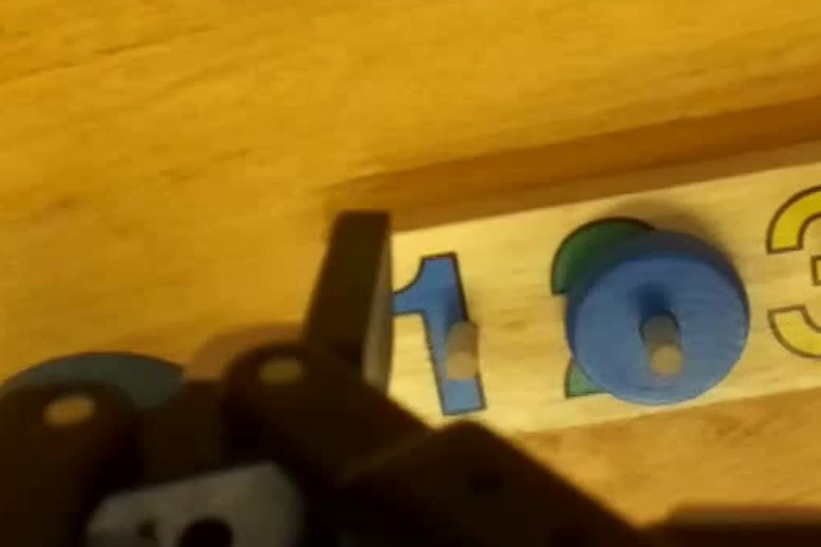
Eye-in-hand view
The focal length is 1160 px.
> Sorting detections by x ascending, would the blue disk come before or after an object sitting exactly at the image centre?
after
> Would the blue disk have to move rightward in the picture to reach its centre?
no
